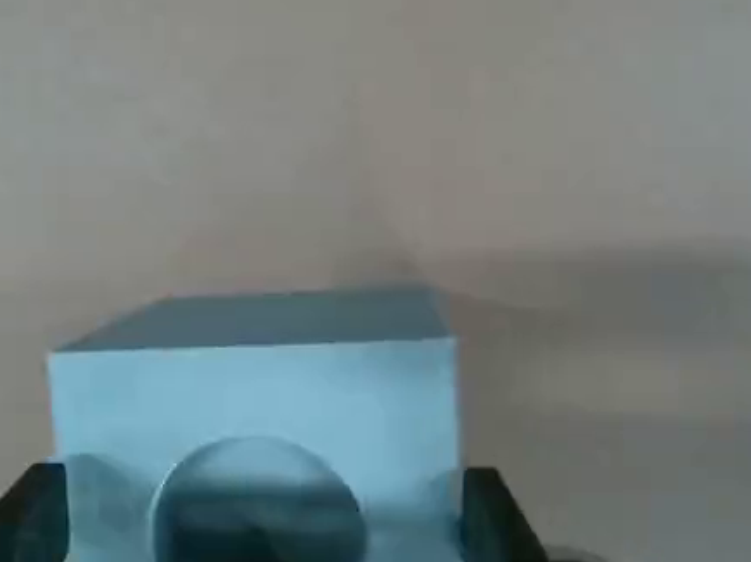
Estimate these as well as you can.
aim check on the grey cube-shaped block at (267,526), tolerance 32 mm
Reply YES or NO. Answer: YES
